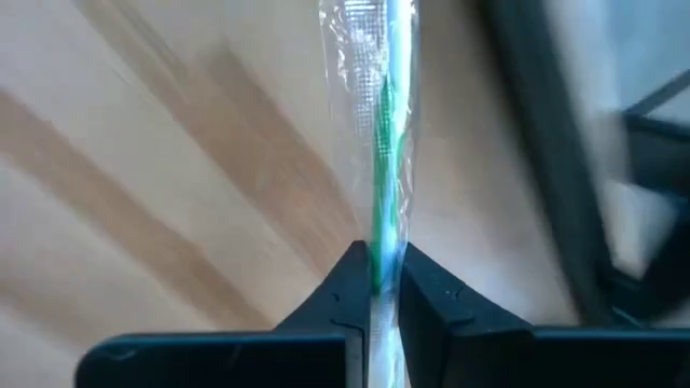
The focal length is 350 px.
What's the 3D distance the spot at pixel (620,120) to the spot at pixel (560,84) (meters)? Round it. 0.05
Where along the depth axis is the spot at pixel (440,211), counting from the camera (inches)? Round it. 6
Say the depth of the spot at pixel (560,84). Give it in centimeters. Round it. 14
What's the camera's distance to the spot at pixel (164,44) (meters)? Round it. 0.10
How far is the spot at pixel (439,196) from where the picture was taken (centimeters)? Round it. 15
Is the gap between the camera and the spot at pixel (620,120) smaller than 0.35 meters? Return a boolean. true
